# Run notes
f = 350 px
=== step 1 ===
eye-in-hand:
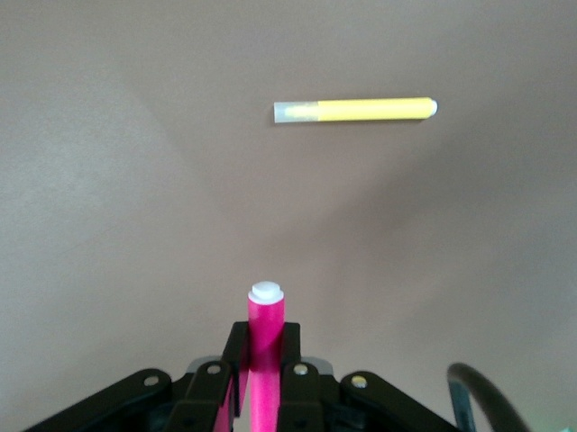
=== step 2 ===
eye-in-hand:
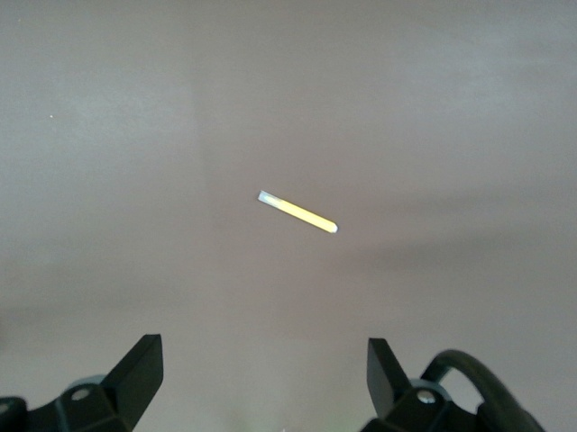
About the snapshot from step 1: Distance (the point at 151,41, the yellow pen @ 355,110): 0.165m
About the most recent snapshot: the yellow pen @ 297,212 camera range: 0.550m
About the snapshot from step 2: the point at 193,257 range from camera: 0.570m
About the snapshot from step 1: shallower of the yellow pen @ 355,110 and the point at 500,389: the yellow pen @ 355,110
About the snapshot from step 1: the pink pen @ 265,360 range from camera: 0.146m
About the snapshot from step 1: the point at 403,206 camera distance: 0.311m
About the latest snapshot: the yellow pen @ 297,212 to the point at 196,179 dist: 0.166m
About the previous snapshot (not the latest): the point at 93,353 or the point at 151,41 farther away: the point at 93,353
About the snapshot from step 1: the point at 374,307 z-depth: 0.335m
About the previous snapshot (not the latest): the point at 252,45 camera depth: 0.268m
